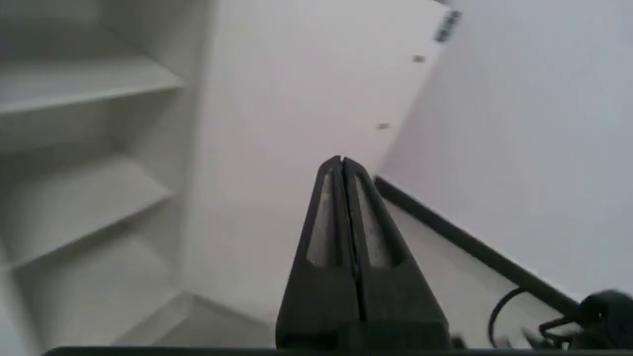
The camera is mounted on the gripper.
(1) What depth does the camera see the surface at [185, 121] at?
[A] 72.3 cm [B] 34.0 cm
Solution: [B] 34.0 cm
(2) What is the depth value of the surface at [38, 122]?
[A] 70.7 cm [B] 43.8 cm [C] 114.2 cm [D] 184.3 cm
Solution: [B] 43.8 cm
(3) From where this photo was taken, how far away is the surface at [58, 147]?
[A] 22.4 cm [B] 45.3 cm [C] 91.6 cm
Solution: [B] 45.3 cm
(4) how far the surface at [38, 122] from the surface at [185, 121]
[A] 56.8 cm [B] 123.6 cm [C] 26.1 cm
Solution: [C] 26.1 cm
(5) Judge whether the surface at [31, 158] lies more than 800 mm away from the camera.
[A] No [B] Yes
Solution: [A] No
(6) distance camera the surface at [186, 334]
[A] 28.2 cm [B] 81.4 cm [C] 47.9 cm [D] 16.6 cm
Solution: [C] 47.9 cm
